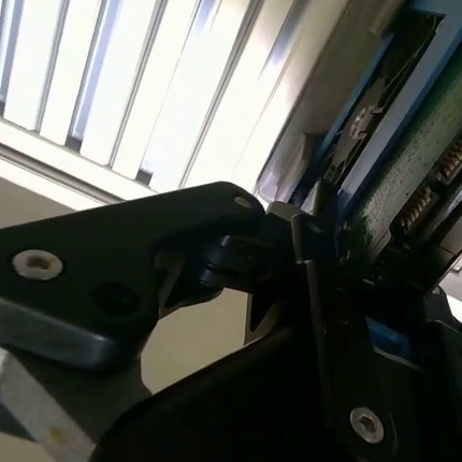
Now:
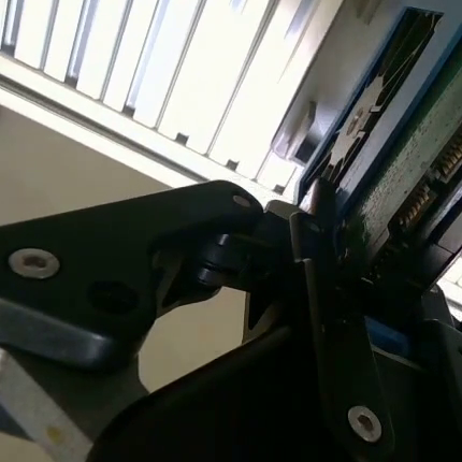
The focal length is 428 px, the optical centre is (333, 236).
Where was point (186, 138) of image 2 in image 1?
[151, 177]
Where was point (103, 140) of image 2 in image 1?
[47, 180]
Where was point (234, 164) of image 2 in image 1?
hidden
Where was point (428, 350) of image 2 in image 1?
on the gripper
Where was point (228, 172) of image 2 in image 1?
hidden
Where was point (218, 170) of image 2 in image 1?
hidden
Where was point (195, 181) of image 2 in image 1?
hidden
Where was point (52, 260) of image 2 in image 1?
on the gripper
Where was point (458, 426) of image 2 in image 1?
on the gripper
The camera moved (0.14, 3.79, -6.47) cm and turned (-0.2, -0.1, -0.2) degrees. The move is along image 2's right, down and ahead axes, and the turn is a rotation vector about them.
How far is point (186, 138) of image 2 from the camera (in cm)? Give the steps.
Same point in image 1: (151, 177)
Lens distortion: small
Without the rotation = (151, 177) rotated by (0.2, 0.1, 0.2) degrees = (152, 175)
Parallax in y = 175 - 138 = 37 px
Pixels from centre = 175 - 236 = -61 px
Depth = (focal length * move down - pixels from centre * move ahead) / parallax = (428 * 3.79 - (-61) * (-6.47)) / 37 = (1622.12 - 394.67) / 37 = 1227.45 / 37 = 33.2 cm
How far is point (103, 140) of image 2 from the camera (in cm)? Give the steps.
Same point in image 1: (47, 180)
Lens distortion: small
Without the rotation = (47, 180) rotated by (0.2, 0.1, 0.2) degrees = (48, 178)
Parallax in x = 48 - 103 = -55 px
Pixels from centre = 48 - 333 = -285 px
Depth = (focal length * move right - pixels from centre * move ahead) / parallax = (428 * 0.14 - (-285) * (-6.47)) / (-55) = (59.92 - 1843.95) / (-55) = -1784.03 / (-55) = 32.4 cm
